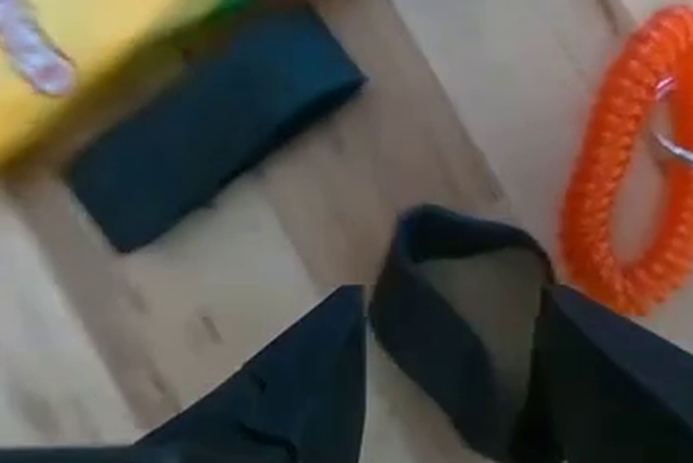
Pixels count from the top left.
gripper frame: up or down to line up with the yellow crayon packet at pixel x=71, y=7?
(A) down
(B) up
B
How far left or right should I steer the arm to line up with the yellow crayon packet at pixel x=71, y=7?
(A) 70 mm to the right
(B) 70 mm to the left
B
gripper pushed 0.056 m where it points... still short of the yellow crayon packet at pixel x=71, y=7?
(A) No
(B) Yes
A
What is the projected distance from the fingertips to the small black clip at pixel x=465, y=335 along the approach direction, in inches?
0.3 in.
